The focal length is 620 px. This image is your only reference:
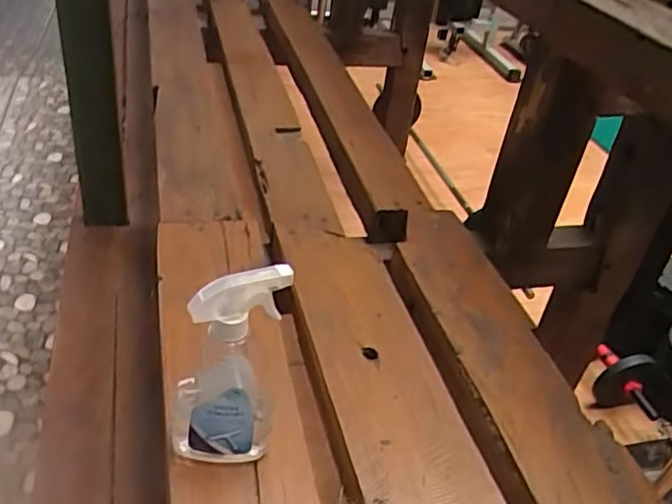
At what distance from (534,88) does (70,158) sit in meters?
1.483

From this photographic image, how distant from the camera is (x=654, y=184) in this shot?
3.603 ft

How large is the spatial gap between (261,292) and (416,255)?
0.444 meters

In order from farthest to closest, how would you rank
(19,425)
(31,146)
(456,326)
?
(31,146), (19,425), (456,326)

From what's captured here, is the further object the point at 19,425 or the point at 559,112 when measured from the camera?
the point at 19,425

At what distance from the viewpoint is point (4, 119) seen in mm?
1987

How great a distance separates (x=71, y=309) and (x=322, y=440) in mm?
745

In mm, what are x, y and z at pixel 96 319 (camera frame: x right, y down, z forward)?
(-444, 126, 1150)

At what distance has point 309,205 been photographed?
3.254ft

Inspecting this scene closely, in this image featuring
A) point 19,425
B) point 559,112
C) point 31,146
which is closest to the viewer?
point 559,112

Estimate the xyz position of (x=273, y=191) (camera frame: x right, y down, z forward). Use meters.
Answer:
(-0.104, -0.100, 1.032)

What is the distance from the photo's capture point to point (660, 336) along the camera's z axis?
176.6cm

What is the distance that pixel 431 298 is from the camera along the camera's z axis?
842 mm

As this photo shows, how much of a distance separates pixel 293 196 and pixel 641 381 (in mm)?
1134

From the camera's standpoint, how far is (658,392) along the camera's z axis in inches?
62.43

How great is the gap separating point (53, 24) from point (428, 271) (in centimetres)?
232.3

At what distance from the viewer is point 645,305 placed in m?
1.617

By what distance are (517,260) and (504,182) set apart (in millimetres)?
189

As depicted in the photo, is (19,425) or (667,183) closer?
(667,183)

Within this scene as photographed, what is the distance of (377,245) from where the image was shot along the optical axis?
1.021 meters

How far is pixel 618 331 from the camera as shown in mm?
1667

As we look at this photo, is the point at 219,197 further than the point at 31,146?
No

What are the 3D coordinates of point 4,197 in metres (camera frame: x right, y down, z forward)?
(-0.976, -0.161, 1.823)
